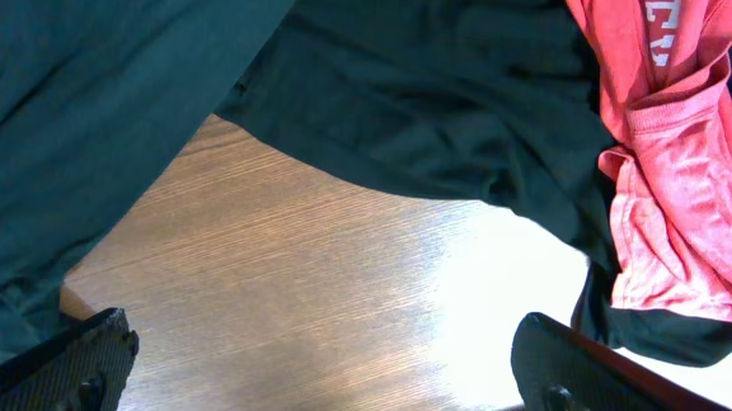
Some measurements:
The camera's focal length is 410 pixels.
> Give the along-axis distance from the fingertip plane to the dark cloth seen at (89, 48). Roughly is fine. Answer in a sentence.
Along where the gripper points, the separation between its tips and the dark cloth seen at (89, 48) is 11in.
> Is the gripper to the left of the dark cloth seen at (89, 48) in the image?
No
